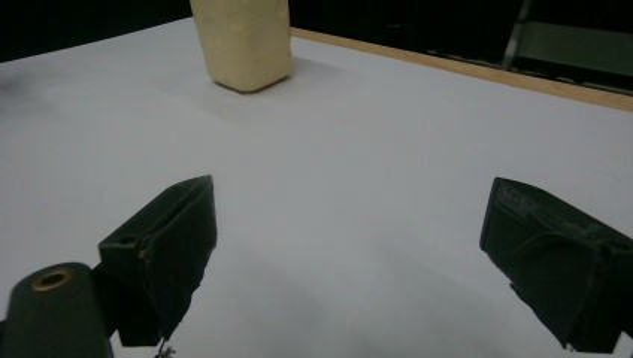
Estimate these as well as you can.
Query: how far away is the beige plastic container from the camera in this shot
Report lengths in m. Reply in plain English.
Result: Around 0.325 m.
